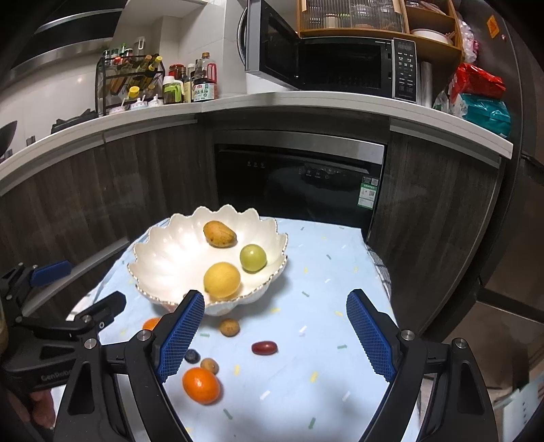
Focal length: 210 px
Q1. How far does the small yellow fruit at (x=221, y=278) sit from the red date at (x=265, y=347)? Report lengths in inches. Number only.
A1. 4.5

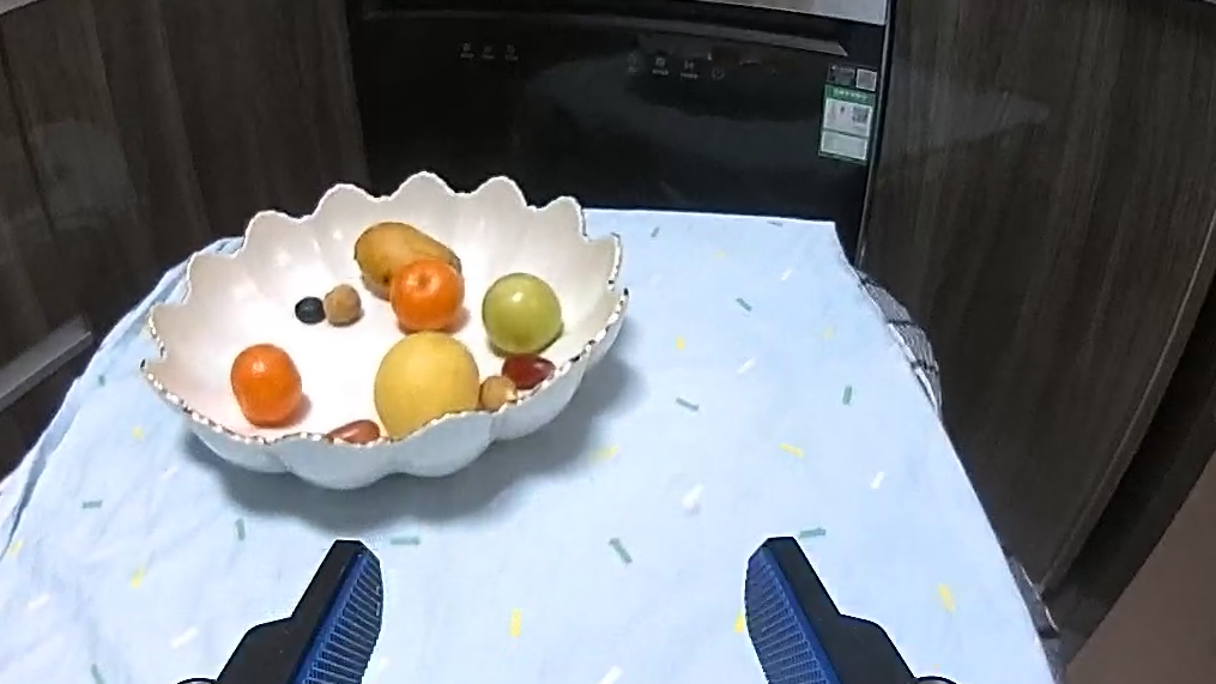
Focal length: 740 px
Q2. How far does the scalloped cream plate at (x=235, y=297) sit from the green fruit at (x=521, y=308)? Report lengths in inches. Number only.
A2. 7.7

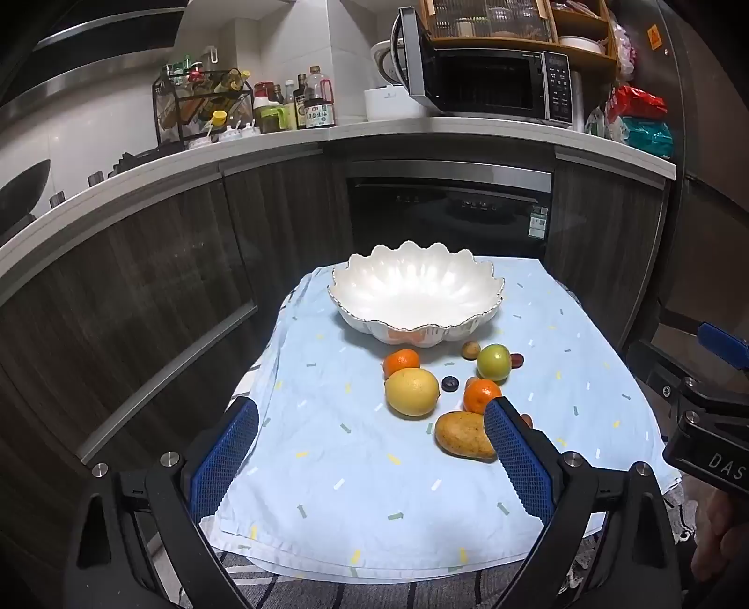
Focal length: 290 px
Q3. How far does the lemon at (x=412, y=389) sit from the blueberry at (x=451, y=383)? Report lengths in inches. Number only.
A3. 2.9

